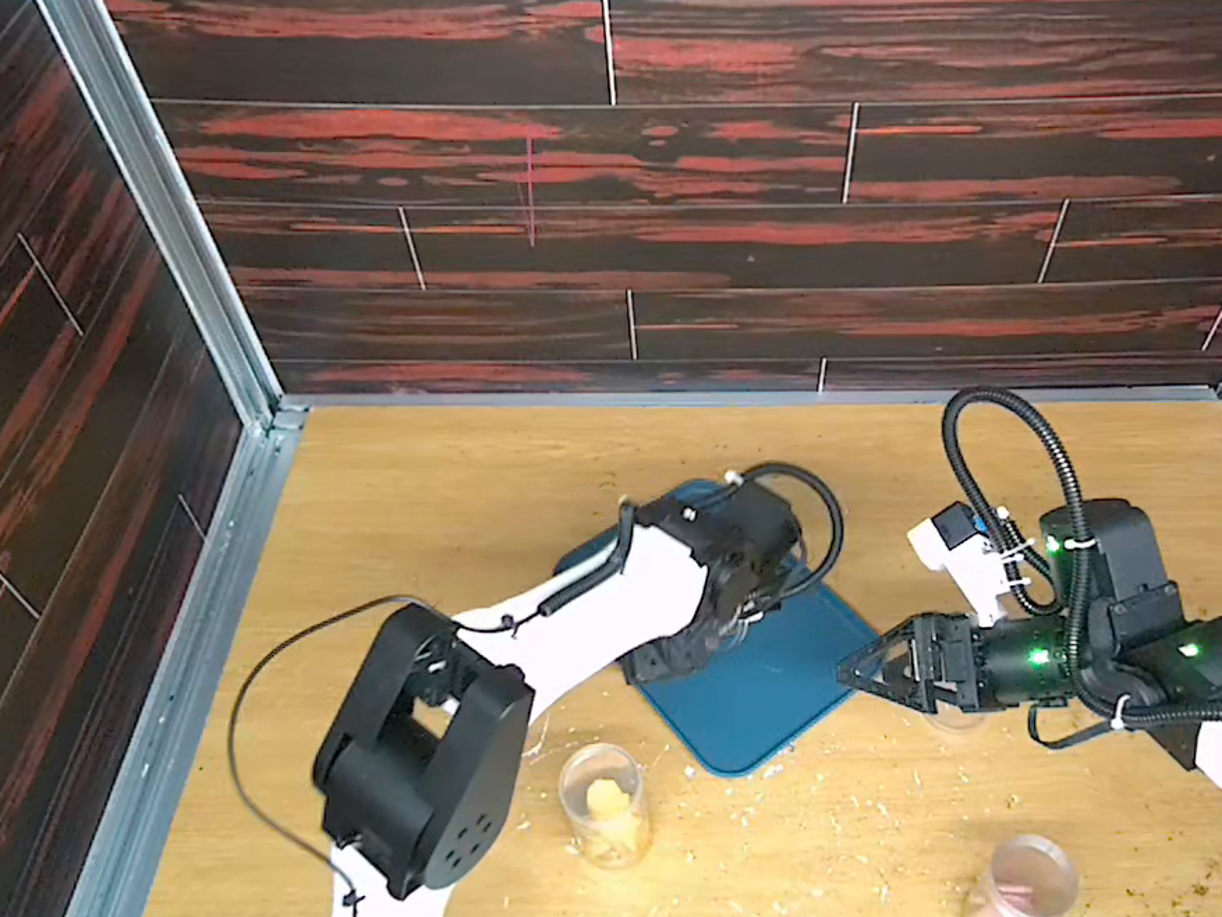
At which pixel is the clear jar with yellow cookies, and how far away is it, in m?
(604, 789), 0.860 m
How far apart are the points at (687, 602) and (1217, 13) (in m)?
0.716
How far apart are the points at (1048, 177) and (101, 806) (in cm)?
108.8
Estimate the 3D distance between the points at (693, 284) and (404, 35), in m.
0.376
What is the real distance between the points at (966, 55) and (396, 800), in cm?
77.5
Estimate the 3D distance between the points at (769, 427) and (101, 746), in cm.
75.0
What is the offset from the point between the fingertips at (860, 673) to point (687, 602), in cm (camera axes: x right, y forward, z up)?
-12.9, -10.8, 6.5
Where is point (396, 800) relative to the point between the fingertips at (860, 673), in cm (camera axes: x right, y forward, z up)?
-27.7, -24.2, -2.4
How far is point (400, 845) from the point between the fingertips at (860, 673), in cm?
37.1
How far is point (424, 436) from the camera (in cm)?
120.8
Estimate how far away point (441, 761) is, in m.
0.515
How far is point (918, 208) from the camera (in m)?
1.033
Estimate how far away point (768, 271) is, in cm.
110.1
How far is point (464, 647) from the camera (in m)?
0.542
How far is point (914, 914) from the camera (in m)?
0.854
